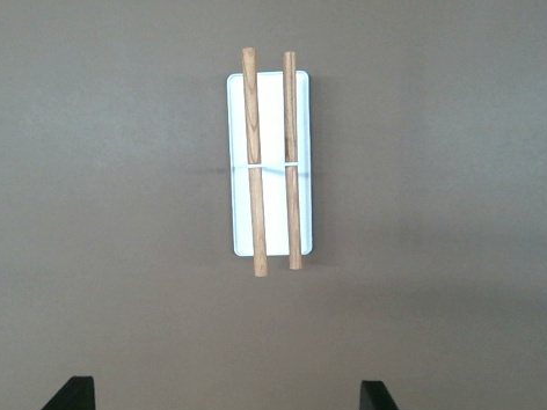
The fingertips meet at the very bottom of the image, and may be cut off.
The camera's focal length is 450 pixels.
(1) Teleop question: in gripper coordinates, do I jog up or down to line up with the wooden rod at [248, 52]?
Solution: Shift up.
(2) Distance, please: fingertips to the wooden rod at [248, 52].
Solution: I estimate 389 millimetres.
